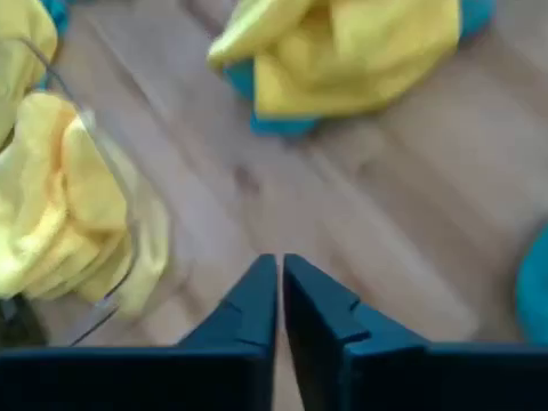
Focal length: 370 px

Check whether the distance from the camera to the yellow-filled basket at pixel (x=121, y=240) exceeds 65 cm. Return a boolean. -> False
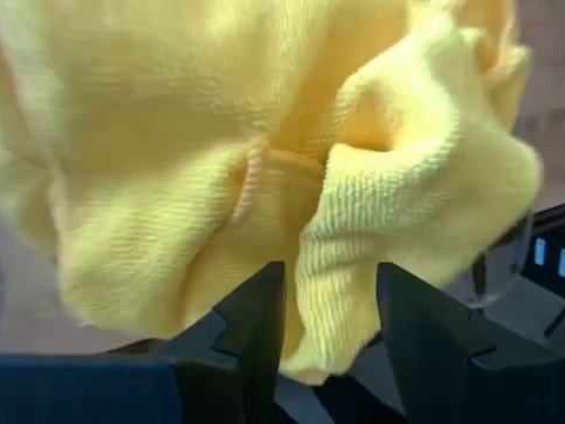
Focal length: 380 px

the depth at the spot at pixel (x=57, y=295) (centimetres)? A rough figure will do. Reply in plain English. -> Depth: 24 cm.
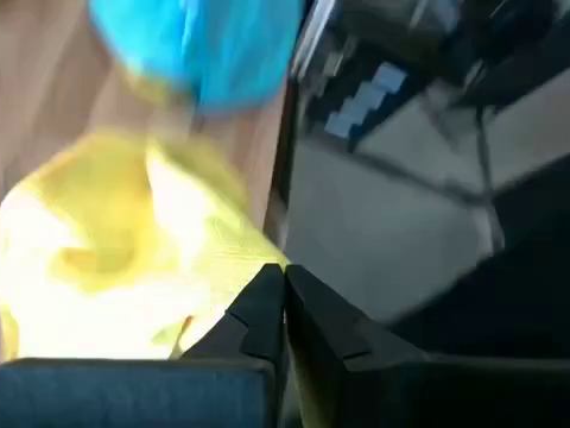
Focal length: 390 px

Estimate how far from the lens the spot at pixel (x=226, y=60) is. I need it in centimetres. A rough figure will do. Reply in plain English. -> Depth: 36 cm.
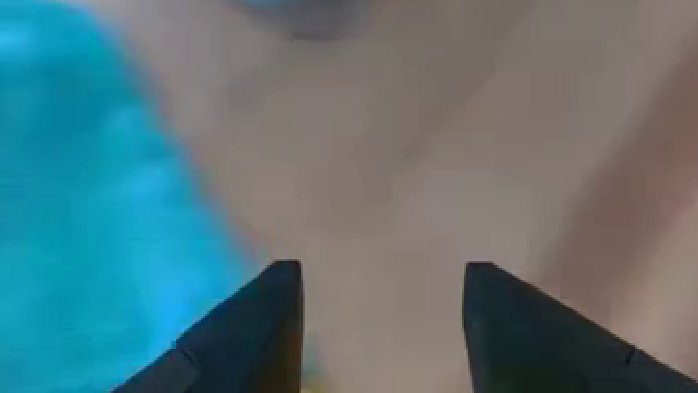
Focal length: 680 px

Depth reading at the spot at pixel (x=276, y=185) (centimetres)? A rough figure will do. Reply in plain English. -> About 26 cm.
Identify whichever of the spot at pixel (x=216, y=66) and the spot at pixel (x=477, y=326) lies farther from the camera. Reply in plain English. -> Looks like the spot at pixel (x=216, y=66).
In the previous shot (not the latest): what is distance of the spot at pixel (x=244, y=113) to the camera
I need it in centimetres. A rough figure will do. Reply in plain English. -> 41 cm from the camera.
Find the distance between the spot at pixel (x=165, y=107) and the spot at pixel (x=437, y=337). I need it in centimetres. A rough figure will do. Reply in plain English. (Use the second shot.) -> That's roughly 13 cm.
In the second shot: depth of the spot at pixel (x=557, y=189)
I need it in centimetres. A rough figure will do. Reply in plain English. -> About 34 cm.
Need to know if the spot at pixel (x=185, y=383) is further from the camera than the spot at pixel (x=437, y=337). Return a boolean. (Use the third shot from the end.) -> False
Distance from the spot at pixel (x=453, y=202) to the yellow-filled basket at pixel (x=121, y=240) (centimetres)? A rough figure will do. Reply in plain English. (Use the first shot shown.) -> Close to 28 cm.
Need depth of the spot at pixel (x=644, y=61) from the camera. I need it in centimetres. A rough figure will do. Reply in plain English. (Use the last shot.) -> About 30 cm from the camera.
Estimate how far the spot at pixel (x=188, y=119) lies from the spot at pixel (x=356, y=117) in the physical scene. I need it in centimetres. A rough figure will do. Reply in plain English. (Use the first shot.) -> 16 cm
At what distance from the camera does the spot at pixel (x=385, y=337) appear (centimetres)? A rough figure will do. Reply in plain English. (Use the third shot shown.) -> Maybe 7 cm.
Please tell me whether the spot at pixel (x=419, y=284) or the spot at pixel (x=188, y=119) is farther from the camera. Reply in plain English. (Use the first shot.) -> The spot at pixel (x=188, y=119) sits farther back.
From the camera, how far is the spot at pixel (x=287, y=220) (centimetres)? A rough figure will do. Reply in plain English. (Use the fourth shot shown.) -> Looks like 26 cm.
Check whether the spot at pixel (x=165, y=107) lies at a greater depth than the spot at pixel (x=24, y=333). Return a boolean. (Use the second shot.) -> False
